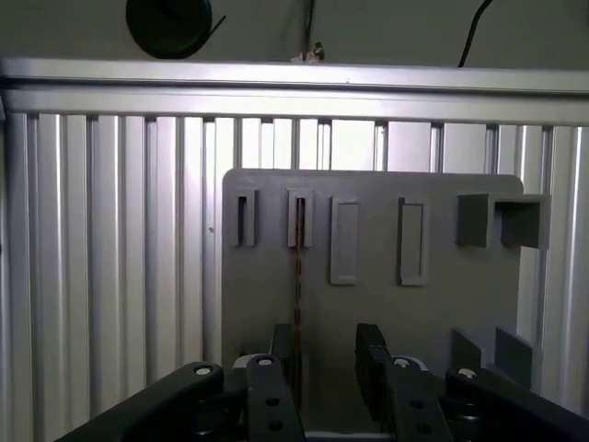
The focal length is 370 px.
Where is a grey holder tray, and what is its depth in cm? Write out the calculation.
Pixel: (411, 253)
Endpoints: (223, 298), (516, 304)
Span in the image = sqrt((516 - 223)**2 + (304 - 298)**2) = 293 px
Real span ~ 20.4 cm
Distance from the camera = focal length * real span / span in the image = 370 * 20.4 / 293 = 25.8 cm
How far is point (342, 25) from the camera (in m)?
1.02
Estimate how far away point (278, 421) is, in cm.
8.3
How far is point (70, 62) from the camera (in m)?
0.24
